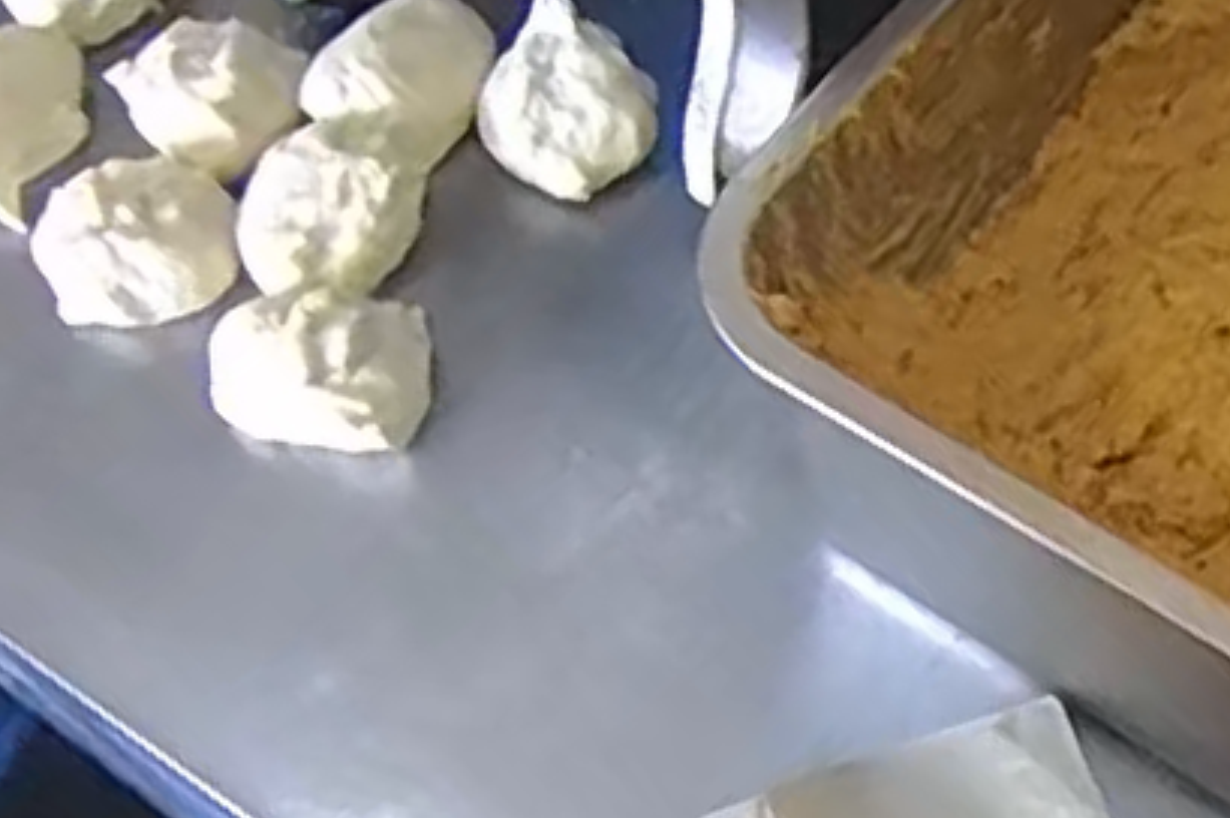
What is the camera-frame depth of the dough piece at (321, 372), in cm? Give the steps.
Opposite edges: (207, 372), (434, 372)
Real size parallel to the image plane ≈ 8.4 cm
Size in the image = 434 − 207 = 227 px
Focal length ≈ 1700 px
Distance = focal length × real size / size in the image = 1700 × 8.4 / 227 = 62.9 cm
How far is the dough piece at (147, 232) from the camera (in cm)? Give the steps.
Opposite edges: (29, 242), (236, 242)
Real size parallel to the image plane ≈ 8.0 cm
Size in the image = 236 − 29 = 207 px
Distance = focal length × real size / size in the image = 1700 × 8.0 / 207 = 65.7 cm
